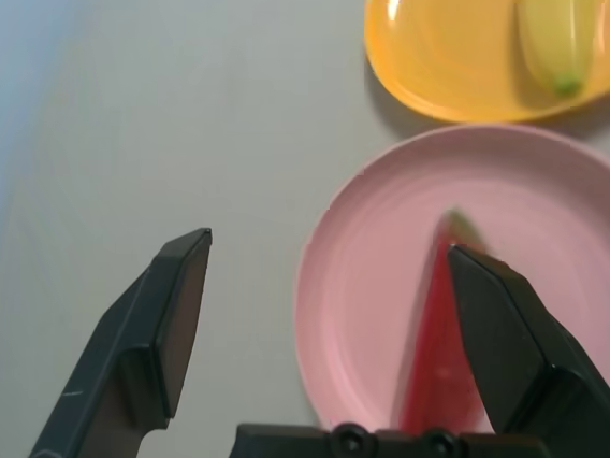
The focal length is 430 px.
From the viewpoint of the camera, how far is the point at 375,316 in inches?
9.72

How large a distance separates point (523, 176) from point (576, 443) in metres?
0.161

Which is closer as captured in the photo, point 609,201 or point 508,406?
point 508,406

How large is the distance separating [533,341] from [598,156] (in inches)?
5.51

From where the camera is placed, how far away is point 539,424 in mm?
83

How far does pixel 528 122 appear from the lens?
0.684ft

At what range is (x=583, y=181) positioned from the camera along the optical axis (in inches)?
7.55

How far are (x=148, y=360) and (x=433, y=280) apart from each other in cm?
17.0

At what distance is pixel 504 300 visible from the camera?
0.093 meters

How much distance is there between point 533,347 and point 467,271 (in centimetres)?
3.4

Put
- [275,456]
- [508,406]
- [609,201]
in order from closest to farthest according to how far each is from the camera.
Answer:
[275,456], [508,406], [609,201]

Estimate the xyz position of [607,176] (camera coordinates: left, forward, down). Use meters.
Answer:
(-0.130, 0.184, -0.022)

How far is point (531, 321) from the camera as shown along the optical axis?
85mm

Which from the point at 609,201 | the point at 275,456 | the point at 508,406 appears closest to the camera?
the point at 275,456

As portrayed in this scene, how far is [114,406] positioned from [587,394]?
0.082 m

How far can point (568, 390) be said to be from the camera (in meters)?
0.076

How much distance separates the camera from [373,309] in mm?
248

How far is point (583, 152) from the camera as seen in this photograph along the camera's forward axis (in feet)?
0.608

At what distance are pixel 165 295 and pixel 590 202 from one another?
0.624ft

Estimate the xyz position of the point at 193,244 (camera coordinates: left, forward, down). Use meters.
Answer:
(0.029, 0.109, 0.004)

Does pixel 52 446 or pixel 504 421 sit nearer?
pixel 52 446

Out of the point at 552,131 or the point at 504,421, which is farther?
the point at 552,131

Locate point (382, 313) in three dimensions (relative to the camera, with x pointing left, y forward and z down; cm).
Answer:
(-4.4, 24.4, 4.8)
